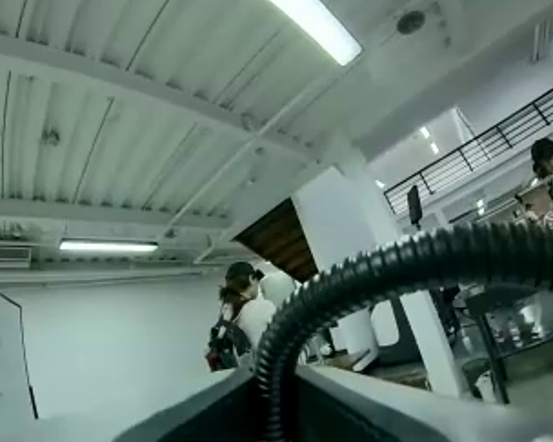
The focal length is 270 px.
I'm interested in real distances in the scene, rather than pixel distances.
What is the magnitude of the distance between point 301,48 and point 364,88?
0.877 meters

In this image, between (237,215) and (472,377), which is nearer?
(472,377)

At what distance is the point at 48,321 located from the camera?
2856mm

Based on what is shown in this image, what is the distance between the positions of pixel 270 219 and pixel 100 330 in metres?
2.964

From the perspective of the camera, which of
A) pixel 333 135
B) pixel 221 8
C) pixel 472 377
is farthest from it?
pixel 333 135

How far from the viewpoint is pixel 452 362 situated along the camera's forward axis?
1.988 meters

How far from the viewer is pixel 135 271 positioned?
3.826 m

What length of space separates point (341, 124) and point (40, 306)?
439.6cm

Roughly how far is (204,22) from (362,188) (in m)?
1.947

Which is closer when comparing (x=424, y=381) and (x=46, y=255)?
(x=424, y=381)

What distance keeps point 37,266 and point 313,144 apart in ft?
12.734

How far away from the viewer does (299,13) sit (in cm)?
129.7

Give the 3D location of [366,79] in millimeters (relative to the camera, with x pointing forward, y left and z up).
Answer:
(2375, -839, 1326)

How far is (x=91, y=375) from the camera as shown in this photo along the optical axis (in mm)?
2908

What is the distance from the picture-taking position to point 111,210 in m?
2.787

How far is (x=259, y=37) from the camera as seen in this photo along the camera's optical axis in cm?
171.1

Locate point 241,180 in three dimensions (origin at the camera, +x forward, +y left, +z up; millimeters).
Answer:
(3285, 425, 486)

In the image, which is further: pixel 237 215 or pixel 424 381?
pixel 237 215

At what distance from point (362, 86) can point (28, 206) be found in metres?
3.435

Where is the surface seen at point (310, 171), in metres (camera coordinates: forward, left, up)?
(3.125, -0.386, 0.564)

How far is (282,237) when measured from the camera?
4.308 meters

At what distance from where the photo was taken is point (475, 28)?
185.9 centimetres

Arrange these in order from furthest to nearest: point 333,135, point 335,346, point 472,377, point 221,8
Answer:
point 335,346
point 333,135
point 472,377
point 221,8
